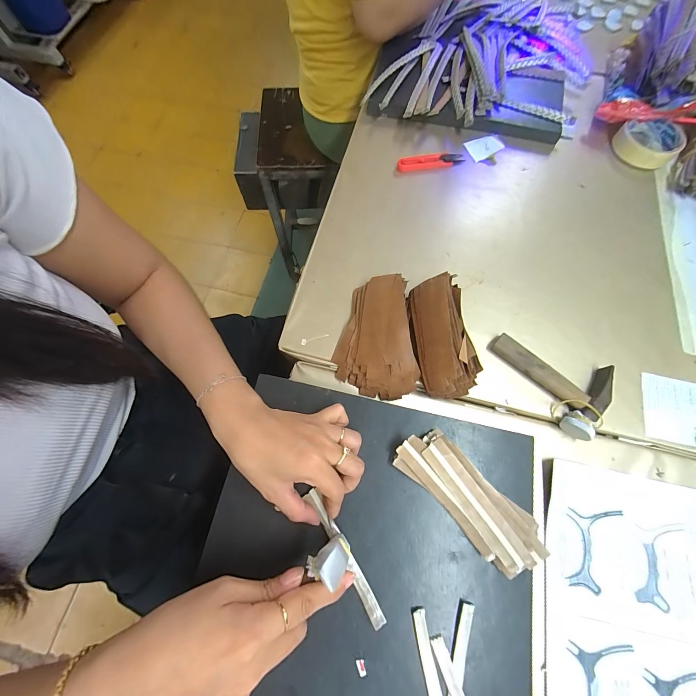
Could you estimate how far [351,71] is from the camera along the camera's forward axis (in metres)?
0.576

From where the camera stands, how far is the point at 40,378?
18.4 cm

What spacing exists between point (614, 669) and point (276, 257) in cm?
128.0

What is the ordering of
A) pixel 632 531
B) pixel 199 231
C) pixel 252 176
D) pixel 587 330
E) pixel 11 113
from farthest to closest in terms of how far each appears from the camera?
pixel 199 231 > pixel 252 176 > pixel 587 330 > pixel 632 531 > pixel 11 113

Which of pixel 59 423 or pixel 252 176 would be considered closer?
pixel 59 423

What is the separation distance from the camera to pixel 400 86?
484 mm

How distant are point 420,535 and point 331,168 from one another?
811 millimetres

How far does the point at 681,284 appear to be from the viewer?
15.60 inches

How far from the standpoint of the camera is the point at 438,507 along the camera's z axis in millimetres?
298

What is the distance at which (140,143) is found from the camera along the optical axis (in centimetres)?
145.6

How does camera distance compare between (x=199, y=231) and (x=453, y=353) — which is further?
(x=199, y=231)

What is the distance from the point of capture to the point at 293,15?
552 millimetres

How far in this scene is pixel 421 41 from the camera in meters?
0.512

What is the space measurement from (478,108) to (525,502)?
1.774 ft

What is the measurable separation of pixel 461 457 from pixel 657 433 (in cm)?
24.0

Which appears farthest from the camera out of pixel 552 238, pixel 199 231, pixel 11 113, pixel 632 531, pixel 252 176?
pixel 199 231

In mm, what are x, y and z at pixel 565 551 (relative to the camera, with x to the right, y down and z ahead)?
(217, 203, 301)

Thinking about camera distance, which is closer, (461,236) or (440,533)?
(440,533)

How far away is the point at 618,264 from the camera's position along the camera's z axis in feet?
1.325

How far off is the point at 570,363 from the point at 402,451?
0.241 metres

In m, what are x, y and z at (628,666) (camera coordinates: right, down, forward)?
(0.252, 0.286, 0.271)

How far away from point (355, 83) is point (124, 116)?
4.830ft

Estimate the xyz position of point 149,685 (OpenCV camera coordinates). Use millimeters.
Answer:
(-120, 203, 182)
